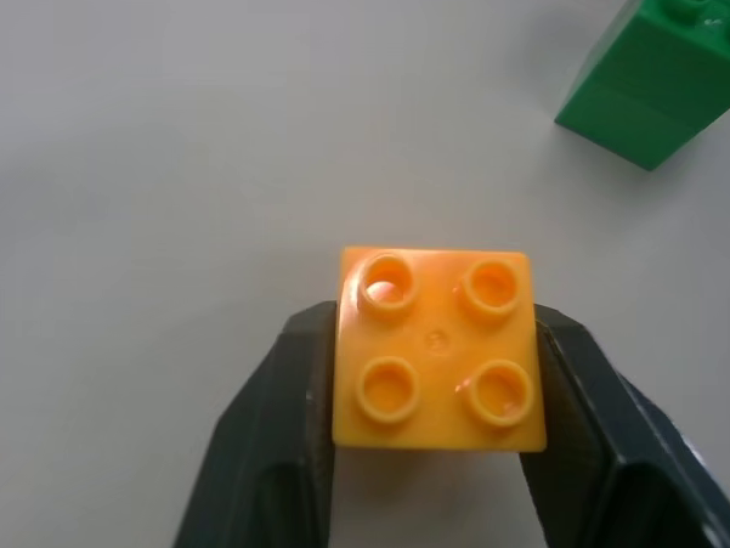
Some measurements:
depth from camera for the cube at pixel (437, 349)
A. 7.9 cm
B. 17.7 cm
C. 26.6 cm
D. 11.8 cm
A. 7.9 cm
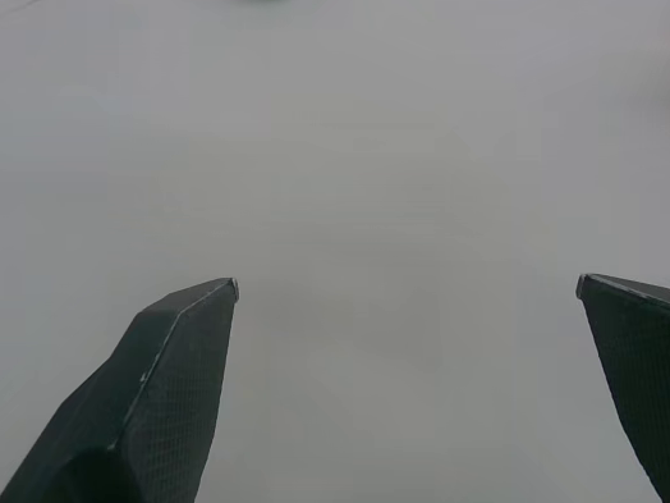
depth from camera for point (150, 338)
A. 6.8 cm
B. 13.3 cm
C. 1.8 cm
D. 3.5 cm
A. 6.8 cm
